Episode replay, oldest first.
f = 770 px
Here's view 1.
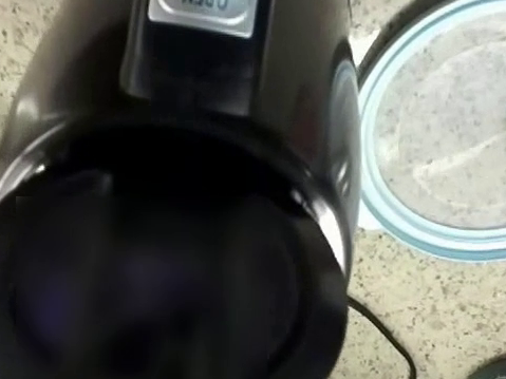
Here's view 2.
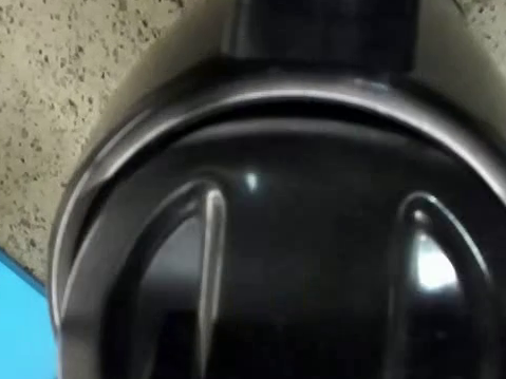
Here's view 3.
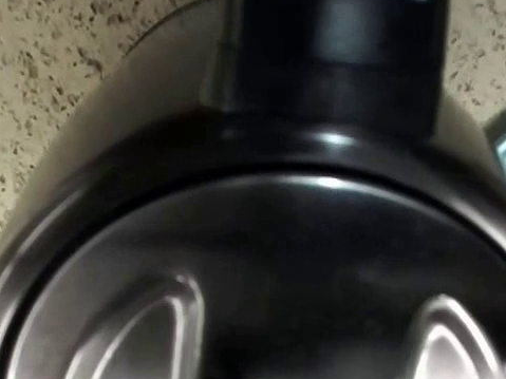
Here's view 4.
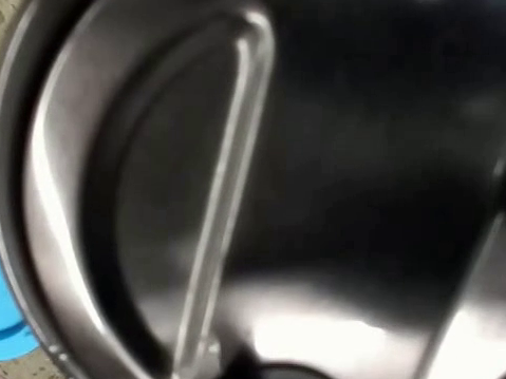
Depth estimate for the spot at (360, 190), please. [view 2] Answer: I'd say 155 millimetres.
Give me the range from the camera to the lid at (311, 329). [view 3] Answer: Looks like 142 millimetres.
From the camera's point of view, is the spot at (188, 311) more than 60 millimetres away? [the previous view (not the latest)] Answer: yep
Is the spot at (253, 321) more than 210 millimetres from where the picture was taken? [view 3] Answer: nope
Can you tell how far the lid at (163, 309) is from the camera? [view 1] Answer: Around 215 millimetres.
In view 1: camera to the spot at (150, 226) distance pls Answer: About 225 millimetres.
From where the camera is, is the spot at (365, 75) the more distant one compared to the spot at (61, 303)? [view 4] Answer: nope
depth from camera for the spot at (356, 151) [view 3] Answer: I'd say 132 millimetres.
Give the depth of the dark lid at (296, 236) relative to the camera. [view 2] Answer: Its depth is about 155 millimetres.
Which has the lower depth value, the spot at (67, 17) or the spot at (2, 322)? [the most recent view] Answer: the spot at (67, 17)
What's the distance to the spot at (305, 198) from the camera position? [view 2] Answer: Looks like 155 millimetres.
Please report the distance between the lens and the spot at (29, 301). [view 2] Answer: I'd estimate 461 millimetres.
